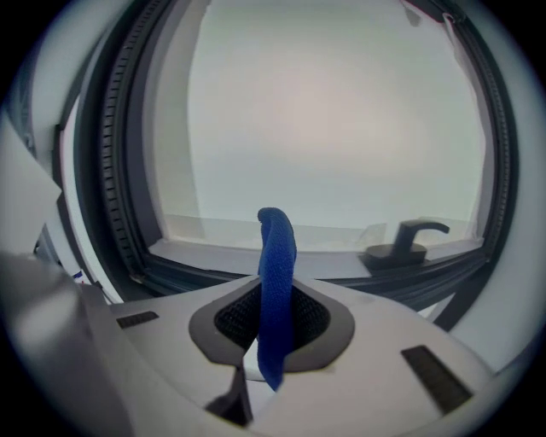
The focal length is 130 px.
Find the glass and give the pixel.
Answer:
(341,119)

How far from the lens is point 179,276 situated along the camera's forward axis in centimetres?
13.9

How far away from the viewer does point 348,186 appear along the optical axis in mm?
148

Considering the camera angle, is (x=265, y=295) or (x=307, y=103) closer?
(x=265, y=295)

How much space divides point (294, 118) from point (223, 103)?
0.094m

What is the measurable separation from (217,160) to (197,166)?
0.107ft

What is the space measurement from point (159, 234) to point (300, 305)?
0.243 m

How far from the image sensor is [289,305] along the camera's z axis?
78 mm

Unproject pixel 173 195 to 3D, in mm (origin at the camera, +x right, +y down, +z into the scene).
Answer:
(-162, -31, 173)

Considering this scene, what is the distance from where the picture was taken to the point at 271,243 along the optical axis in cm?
9.1

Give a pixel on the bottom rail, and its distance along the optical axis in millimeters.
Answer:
[207, 272], 139 millimeters

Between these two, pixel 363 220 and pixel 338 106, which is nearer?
pixel 338 106

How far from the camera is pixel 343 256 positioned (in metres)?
0.165

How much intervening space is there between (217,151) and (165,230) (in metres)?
0.167

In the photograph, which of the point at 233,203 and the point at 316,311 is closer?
the point at 316,311

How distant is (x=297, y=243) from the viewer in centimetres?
17.8

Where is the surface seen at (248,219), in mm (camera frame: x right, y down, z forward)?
(-37, 7, 175)

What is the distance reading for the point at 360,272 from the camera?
0.134 m

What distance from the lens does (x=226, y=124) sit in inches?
5.45
